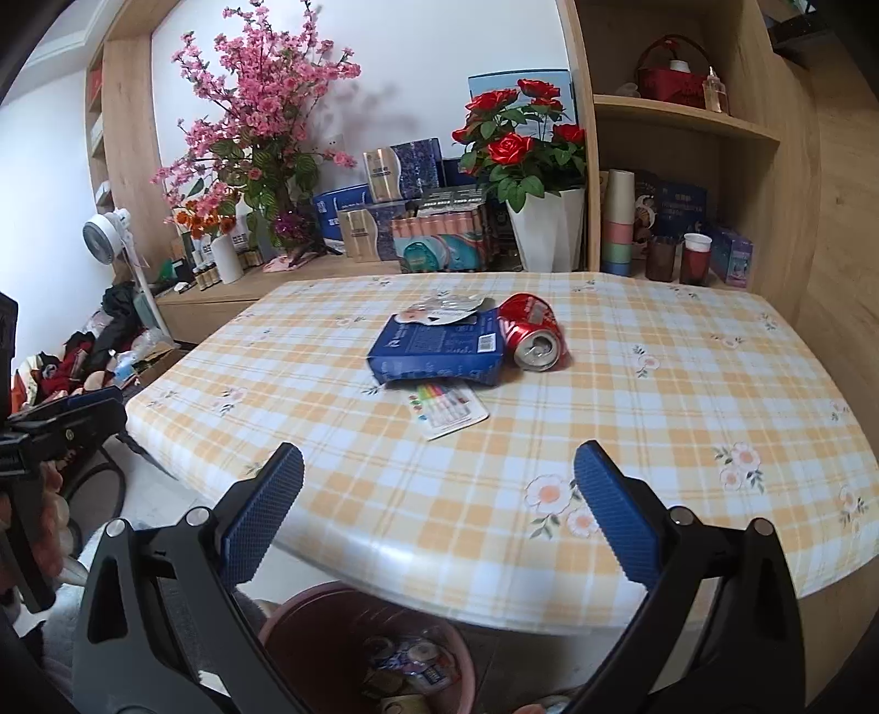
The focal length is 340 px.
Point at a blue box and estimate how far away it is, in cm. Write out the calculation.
Position in the image: (468, 348)
Edges: (372, 347), (504, 347)
Span in the image = 504 - 372 = 132 px
Real span ≈ 15.3 cm
Depth = focal length · real span / span in the image = 340 · 15.3 / 132 = 39.4 cm
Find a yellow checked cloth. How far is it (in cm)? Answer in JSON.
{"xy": [709, 402], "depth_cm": 28.6}
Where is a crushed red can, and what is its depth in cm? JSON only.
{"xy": [535, 343], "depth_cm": 36.4}
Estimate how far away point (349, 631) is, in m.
0.376
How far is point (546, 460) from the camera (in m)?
0.278
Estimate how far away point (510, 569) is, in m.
0.200
